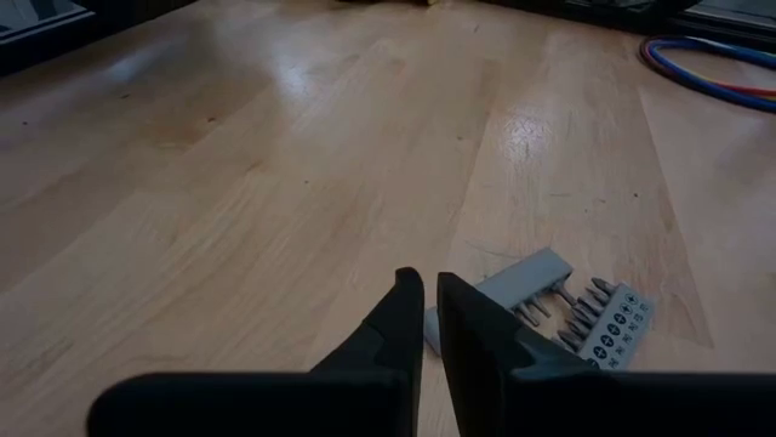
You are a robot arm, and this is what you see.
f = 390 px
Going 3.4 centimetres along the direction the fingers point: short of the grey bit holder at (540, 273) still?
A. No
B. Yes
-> B
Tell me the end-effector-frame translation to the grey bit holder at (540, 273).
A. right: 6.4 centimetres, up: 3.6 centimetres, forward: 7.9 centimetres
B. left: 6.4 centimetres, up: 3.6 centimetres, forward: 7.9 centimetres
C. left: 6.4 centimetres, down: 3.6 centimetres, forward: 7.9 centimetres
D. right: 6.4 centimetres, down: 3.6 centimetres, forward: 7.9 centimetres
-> D
